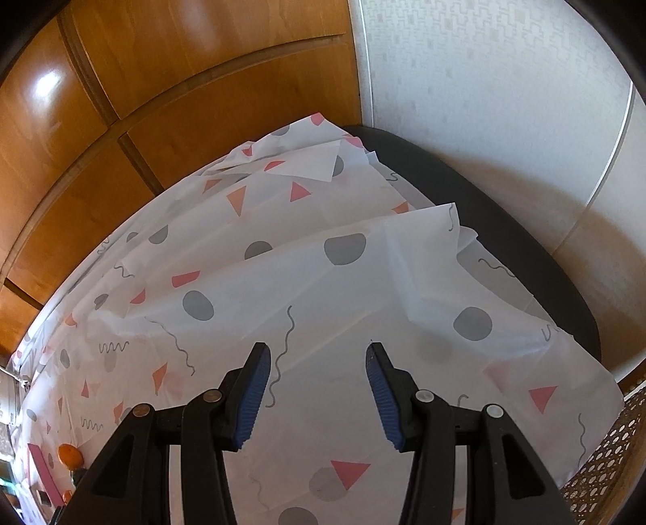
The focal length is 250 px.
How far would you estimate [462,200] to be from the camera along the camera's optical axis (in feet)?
0.844

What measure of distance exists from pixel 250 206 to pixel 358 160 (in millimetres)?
148

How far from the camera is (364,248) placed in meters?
0.175

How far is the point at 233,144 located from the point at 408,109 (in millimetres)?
288

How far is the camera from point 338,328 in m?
0.197

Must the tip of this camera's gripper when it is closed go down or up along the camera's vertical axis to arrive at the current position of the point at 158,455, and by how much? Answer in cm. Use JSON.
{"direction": "down", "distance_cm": 1.8}

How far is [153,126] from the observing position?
0.787ft

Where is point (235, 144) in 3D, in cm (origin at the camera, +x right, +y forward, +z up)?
(-12.9, 33.6, 21.8)

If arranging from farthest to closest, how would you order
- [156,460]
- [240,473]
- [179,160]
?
[179,160], [240,473], [156,460]

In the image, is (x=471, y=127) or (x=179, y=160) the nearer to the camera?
(x=471, y=127)

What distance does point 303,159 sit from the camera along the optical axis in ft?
0.891

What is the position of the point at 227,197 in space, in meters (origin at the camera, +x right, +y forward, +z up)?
(-0.105, 0.266, 0.099)

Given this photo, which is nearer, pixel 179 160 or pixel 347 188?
pixel 347 188

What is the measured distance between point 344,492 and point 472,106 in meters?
0.427

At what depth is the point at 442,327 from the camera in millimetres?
169

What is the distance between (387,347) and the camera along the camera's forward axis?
0.185 metres

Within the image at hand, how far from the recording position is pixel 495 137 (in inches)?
8.33

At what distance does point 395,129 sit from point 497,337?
38.2 cm

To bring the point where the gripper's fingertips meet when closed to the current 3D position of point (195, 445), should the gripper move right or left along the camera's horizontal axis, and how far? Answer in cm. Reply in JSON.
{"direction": "left", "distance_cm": 3.5}

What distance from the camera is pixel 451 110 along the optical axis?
24.5cm

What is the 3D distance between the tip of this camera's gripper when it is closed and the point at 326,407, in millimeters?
72

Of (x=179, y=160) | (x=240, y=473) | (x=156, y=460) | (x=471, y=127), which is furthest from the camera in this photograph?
(x=179, y=160)

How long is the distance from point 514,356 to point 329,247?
0.177 metres

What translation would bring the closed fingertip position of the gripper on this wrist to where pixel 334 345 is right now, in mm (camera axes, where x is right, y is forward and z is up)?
(13, 63, -14)

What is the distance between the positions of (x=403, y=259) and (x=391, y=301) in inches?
1.40

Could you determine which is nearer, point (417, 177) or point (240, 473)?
point (240, 473)

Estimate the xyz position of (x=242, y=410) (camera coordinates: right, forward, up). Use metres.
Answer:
(-0.025, 0.074, -0.044)
